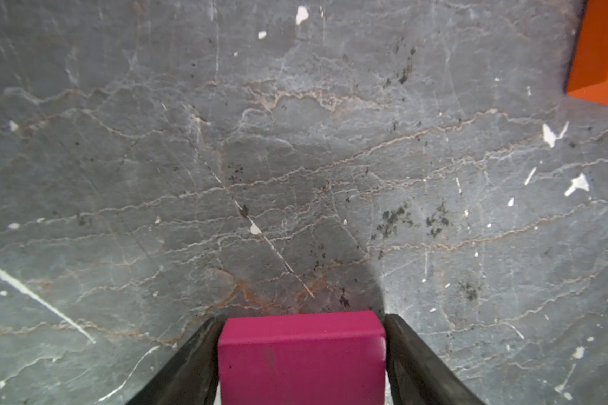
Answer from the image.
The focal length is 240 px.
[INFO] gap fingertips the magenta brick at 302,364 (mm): 13
